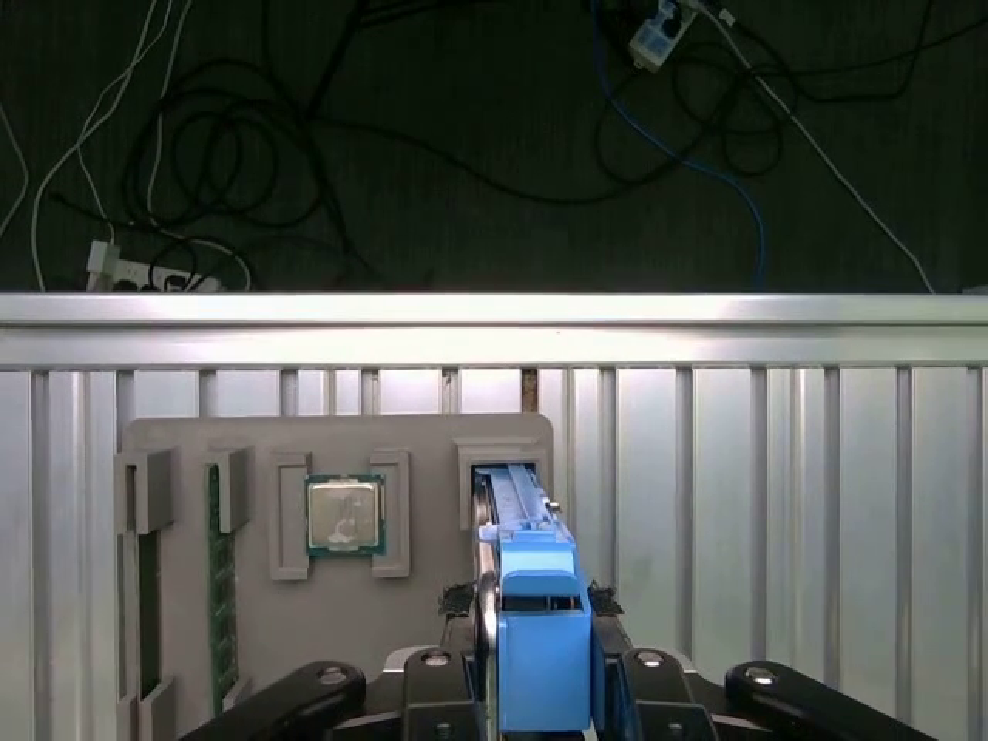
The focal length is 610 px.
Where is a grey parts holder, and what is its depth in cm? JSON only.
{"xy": [419, 448], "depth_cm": 29.4}
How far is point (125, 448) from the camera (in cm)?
28.5
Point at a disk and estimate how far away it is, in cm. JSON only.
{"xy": [539, 625], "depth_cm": 13.1}
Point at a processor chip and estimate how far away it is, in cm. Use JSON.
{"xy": [343, 514], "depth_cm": 27.9}
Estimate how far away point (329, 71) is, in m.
1.089
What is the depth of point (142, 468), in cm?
26.4
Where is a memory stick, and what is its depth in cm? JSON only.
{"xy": [218, 573], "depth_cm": 27.0}
